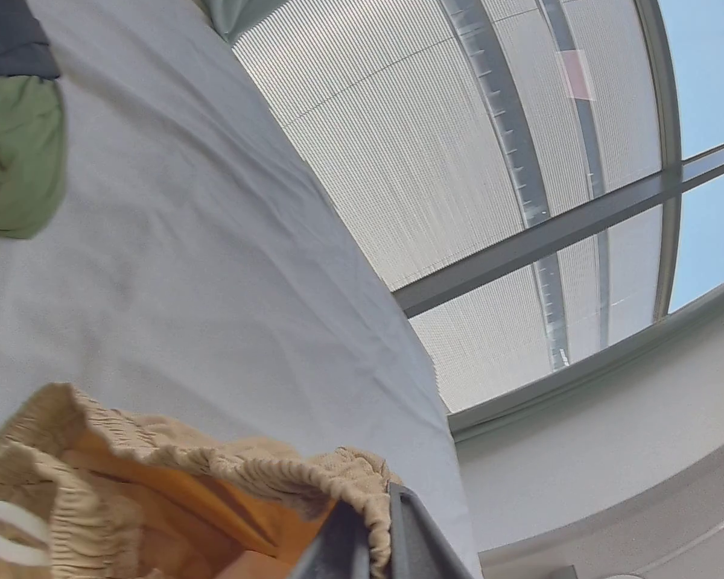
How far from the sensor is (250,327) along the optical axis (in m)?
0.373

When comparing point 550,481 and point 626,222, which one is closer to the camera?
point 626,222

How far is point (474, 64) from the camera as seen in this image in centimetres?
100.4

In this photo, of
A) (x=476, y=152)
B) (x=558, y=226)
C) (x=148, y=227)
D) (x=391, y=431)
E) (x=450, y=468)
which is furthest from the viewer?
(x=558, y=226)

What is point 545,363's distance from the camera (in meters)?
1.783

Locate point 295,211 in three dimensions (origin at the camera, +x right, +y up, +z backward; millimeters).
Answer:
(-153, 182, -720)

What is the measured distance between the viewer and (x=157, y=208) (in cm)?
30.8

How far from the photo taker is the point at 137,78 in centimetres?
33.7

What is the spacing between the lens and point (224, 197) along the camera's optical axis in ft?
1.471

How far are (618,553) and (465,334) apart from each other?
2019 millimetres

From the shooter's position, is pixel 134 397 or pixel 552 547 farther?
pixel 552 547

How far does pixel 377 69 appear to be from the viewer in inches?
39.49

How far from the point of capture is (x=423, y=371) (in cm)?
125.8

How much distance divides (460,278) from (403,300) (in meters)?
0.295

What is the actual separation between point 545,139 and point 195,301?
1444 millimetres

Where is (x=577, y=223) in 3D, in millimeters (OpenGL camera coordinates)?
(1009, 336, -1292)

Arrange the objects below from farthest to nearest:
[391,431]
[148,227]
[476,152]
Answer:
[476,152]
[391,431]
[148,227]

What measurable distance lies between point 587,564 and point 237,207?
2793 mm

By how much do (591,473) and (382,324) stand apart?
1652mm

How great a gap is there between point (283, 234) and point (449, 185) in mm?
918

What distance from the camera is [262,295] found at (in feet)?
1.415

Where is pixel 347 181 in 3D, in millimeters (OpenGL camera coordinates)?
(-57, 433, -1229)

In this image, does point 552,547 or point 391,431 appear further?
point 552,547
